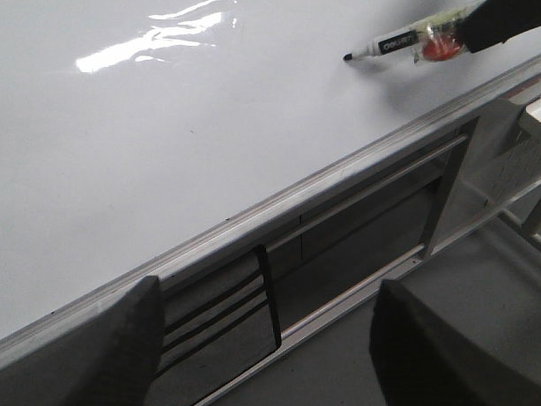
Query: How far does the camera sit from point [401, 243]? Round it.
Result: Roughly 127 cm from the viewpoint.
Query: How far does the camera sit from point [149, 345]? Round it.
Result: Roughly 10 cm from the viewpoint.
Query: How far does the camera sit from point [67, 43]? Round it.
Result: Roughly 26 cm from the viewpoint.
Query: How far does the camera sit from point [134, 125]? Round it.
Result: Roughly 29 cm from the viewpoint.
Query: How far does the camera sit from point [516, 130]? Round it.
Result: Roughly 61 cm from the viewpoint.
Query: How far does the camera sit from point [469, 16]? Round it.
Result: Roughly 28 cm from the viewpoint.
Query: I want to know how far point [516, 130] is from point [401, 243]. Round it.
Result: It comes to 69 cm.
